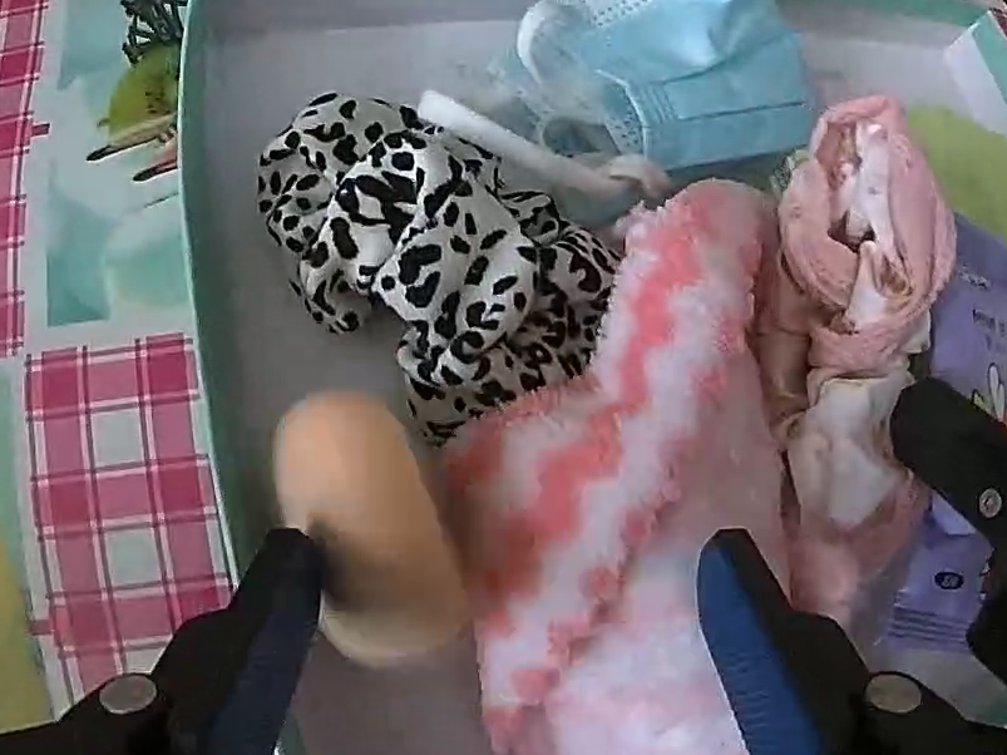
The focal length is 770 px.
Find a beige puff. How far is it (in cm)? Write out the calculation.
Location: (368, 501)
Opposite edges: (315, 394), (416, 659)
Size in the image = √((416 - 315)² + (659 - 394)²) = 284 px
True size ≈ 4.7 cm
Distance = focal length · true size / size in the image = 770 · 4.7 / 284 = 12.7 cm
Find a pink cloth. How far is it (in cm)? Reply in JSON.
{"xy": [859, 240], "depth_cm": 14.1}
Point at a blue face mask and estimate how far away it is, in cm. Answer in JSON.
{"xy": [681, 52], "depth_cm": 18.0}
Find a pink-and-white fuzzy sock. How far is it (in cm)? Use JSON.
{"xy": [606, 526], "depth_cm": 12.3}
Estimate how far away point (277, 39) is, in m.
0.19
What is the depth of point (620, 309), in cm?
14.0
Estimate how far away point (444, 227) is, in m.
0.14
